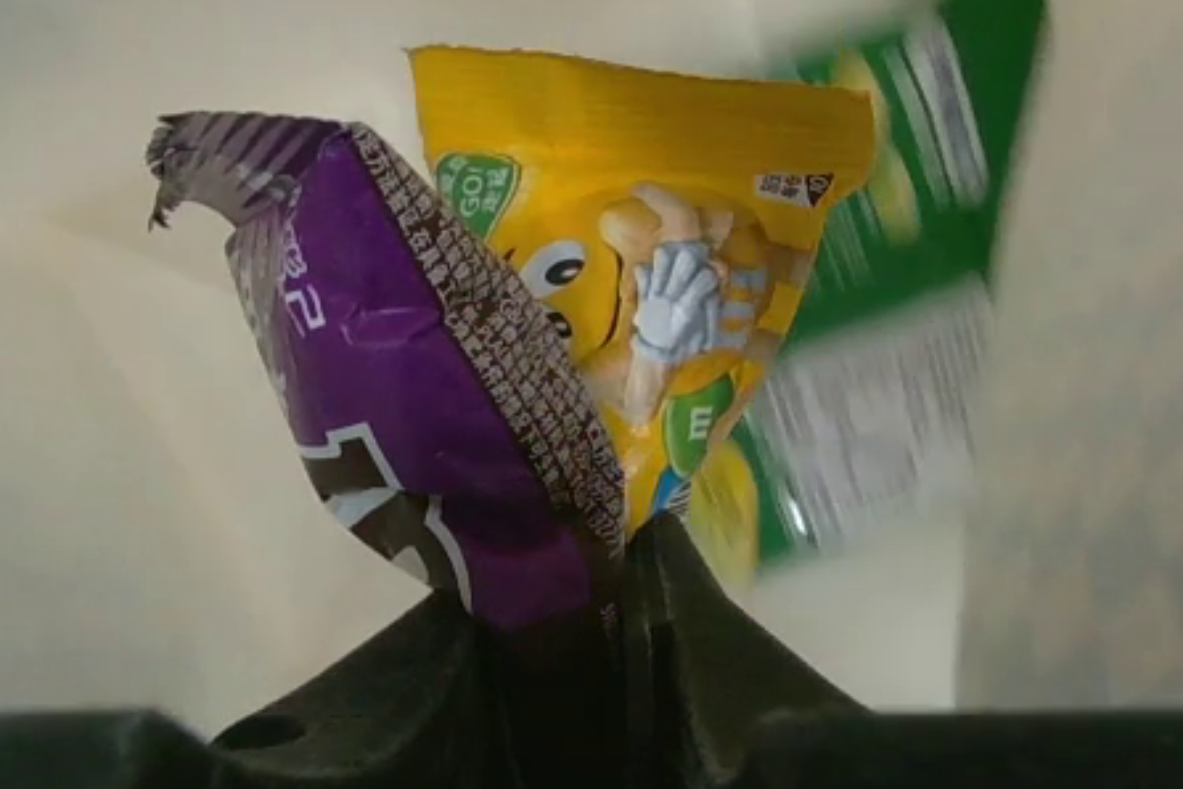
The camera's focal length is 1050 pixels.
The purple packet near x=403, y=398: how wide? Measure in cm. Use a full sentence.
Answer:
The purple packet near x=403, y=398 measures 2.8 centimetres across.
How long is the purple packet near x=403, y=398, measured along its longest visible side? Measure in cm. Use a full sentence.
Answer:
Taking its longest dimension, the purple packet near x=403, y=398 measures about 6.1 centimetres.
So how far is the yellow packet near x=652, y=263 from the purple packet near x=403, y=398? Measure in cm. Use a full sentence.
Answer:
In the real scene, the yellow packet near x=652, y=263 and the purple packet near x=403, y=398 are separated by 3.8 centimetres, point to point.
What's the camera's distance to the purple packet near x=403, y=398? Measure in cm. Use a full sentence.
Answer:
The camera is separated from the purple packet near x=403, y=398 by 10.1 centimetres.
